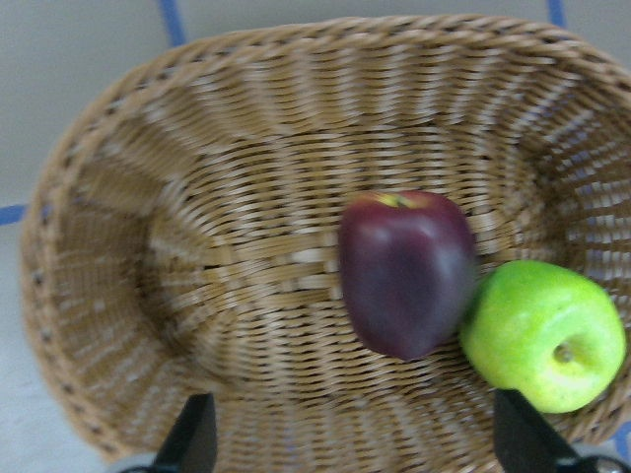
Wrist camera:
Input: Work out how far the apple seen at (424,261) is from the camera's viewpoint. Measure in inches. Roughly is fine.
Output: Approximately 9 inches
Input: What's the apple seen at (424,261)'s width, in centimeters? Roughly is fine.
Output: Approximately 7 centimeters
